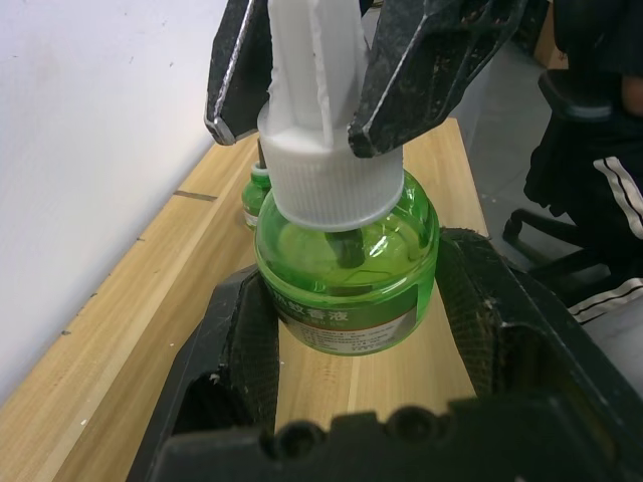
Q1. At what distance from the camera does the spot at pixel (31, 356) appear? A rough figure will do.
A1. 24 centimetres, roughly.

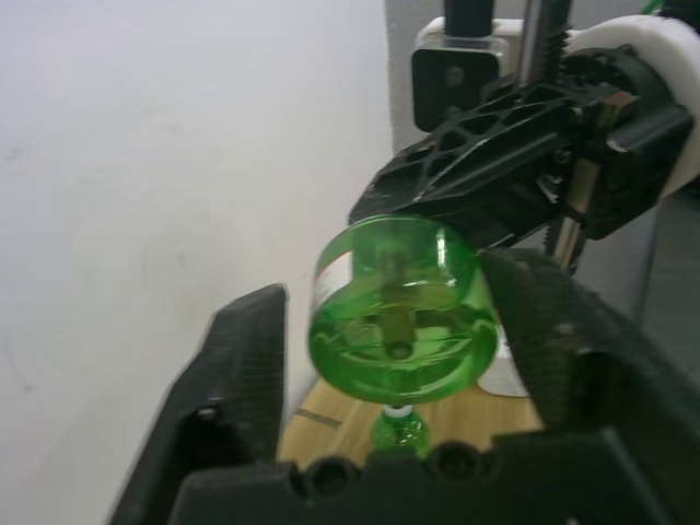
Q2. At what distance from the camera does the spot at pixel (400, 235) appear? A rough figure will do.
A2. 10 centimetres, roughly.

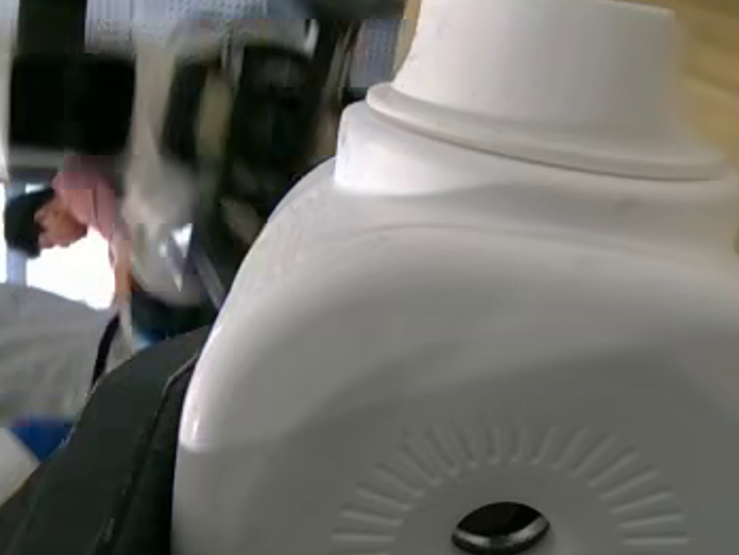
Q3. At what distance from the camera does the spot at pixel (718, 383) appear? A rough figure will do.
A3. 6 centimetres, roughly.

